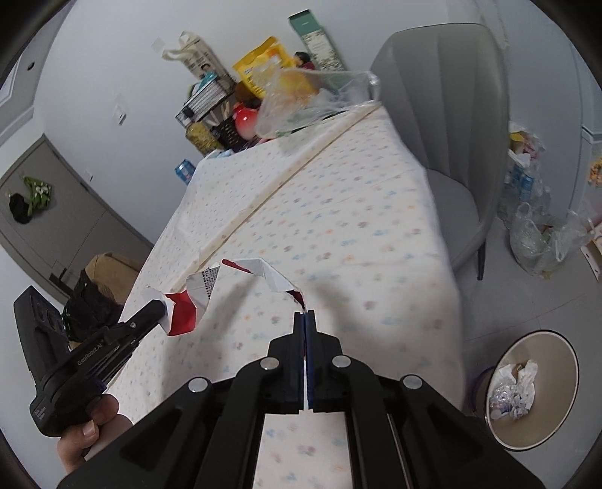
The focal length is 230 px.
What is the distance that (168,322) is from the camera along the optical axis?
0.181 meters

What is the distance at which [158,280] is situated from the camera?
1.416ft

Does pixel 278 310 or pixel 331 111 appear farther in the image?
pixel 331 111

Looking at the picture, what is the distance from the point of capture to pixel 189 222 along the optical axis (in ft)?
1.749

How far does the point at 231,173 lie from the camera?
51.2 centimetres

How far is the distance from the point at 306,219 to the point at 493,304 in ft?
2.791

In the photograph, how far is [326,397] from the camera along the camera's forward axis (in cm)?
6.7

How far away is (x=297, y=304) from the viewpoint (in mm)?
210

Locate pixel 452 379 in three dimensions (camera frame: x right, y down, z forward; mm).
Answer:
(98, 79, 111)

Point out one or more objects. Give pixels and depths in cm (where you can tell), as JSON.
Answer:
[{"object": "grey chair", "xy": [448, 124], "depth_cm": 45.8}, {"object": "trash bin", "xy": [557, 361]}, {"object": "folded wrapper strip", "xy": [263, 273]}]

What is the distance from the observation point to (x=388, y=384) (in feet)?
0.233

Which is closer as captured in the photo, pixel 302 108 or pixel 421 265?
pixel 421 265

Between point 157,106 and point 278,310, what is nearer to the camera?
point 278,310

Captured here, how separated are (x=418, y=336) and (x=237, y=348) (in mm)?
167

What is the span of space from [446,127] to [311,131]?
38.8cm

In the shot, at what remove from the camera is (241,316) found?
0.784ft

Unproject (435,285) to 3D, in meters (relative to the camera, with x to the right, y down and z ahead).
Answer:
(0.101, 0.020, 0.152)

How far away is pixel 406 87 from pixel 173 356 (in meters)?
0.828
